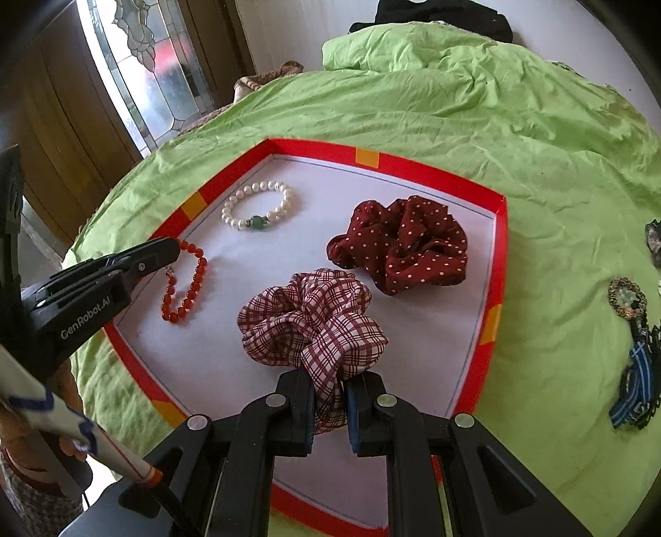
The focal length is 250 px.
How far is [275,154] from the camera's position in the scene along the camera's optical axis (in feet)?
0.90

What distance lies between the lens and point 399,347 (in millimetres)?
144

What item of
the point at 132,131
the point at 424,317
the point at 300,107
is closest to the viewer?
the point at 424,317

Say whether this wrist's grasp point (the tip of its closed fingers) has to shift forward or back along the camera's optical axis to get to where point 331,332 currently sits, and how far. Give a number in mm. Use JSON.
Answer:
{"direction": "back", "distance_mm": 33}

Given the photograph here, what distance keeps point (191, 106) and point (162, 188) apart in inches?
29.20

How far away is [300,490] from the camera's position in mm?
106

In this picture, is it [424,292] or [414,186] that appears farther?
[414,186]

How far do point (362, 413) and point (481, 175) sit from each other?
11.14 inches

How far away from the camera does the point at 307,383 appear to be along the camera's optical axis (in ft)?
0.28

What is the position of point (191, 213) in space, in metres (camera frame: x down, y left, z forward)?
(-0.070, 0.133, 0.219)

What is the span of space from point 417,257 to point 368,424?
102mm

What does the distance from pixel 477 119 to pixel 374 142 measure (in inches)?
8.82

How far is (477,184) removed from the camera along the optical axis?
0.595 ft

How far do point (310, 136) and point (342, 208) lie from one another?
16.8 cm

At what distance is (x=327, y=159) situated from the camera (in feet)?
0.82

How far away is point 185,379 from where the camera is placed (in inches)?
5.77

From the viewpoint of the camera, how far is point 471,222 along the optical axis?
0.19 meters

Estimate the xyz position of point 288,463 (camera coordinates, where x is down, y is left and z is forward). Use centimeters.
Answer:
(10.0, 2.1, 11.5)

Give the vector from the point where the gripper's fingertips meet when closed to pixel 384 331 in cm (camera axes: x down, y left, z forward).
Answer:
(-0.8, -3.5, 2.1)

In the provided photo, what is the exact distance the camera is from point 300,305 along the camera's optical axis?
4.64 inches

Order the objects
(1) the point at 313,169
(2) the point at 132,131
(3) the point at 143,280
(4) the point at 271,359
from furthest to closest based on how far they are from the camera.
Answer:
(2) the point at 132,131 → (1) the point at 313,169 → (3) the point at 143,280 → (4) the point at 271,359

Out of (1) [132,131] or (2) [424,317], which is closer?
(2) [424,317]

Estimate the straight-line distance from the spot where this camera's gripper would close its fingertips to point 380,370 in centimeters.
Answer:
3.4

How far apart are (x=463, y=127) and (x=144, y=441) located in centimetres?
53.0

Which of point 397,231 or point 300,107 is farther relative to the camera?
point 300,107

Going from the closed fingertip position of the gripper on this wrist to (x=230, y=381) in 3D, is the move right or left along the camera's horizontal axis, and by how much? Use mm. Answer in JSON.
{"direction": "left", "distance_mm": 61}

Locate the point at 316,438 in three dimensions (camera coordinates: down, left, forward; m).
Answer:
(0.084, 0.005, 0.122)
